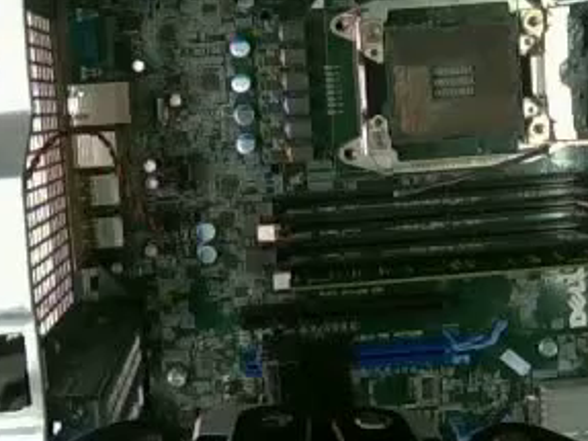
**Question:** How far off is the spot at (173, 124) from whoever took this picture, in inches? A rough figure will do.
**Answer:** The distance from the camera to the spot at (173, 124) is 14 in.

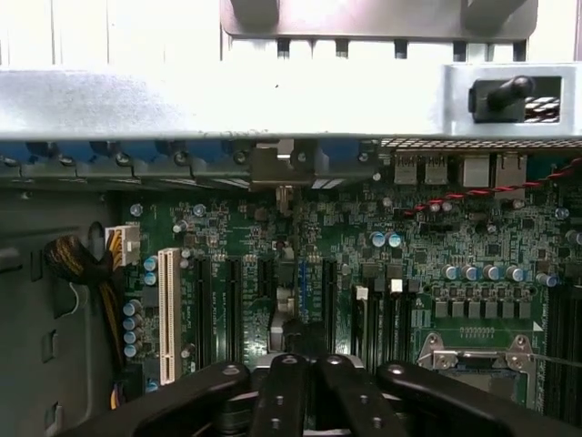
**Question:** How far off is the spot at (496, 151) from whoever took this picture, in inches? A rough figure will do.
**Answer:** The distance from the camera to the spot at (496, 151) is 8 in.

